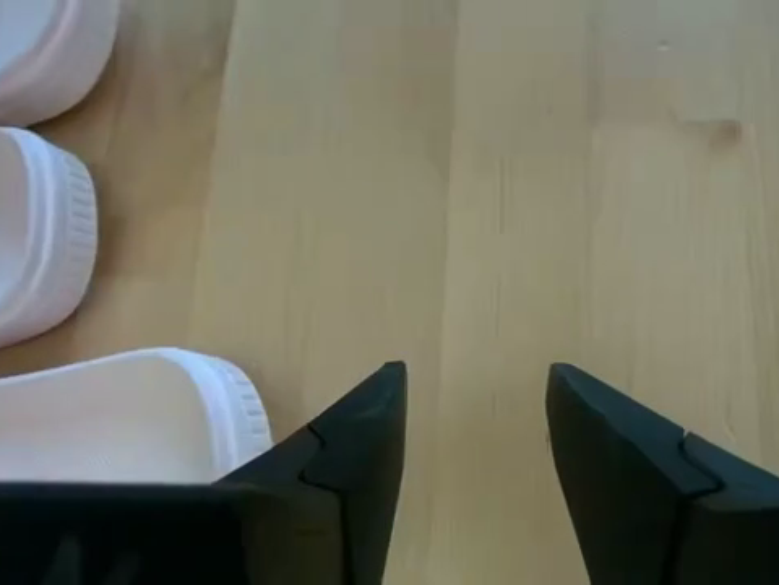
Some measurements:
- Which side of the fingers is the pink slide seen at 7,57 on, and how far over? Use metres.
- Left 0.169 m
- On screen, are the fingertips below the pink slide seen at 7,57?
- Yes
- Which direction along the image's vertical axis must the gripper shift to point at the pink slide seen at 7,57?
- Up
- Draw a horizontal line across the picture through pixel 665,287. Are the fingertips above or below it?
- Below
